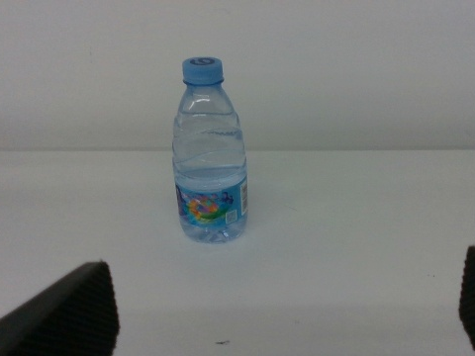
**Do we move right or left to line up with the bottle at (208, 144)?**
Left.

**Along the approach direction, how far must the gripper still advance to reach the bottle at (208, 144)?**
25 centimetres.

